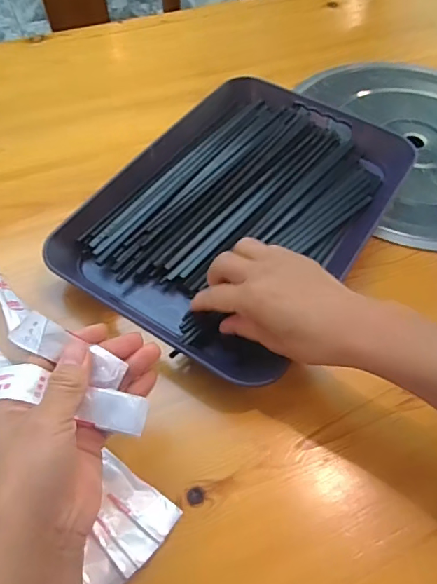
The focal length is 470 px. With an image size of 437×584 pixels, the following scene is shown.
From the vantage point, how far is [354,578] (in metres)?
0.31

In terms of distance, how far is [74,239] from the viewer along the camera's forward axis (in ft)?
1.42

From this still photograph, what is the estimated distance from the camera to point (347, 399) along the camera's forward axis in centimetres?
37.3

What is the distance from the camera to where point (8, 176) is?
52.3cm

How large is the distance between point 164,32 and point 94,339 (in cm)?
57.4

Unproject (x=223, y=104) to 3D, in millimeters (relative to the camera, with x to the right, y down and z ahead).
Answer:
(5, -220, 546)

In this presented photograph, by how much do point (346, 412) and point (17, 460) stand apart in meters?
0.24

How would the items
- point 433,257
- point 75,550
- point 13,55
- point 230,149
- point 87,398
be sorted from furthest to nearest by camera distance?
point 13,55 > point 230,149 > point 433,257 > point 87,398 > point 75,550

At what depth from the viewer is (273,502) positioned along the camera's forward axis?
0.33 m

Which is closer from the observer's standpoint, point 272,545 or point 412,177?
point 272,545

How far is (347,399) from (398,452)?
0.173 feet

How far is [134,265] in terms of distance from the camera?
1.378ft

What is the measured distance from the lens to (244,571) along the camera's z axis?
317 mm

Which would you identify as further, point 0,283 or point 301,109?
point 301,109

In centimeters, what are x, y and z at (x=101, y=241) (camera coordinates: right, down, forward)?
(-10.9, -4.7, 43.6)

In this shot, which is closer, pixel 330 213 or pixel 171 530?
pixel 171 530

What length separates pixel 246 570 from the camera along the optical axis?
1.039 feet

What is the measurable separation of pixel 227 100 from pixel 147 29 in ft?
0.83

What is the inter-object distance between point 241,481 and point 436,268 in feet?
0.91

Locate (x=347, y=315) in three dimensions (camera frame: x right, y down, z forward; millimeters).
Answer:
(85, 16, 305)

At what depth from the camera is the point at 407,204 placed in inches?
20.03

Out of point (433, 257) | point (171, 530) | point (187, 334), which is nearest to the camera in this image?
point (171, 530)
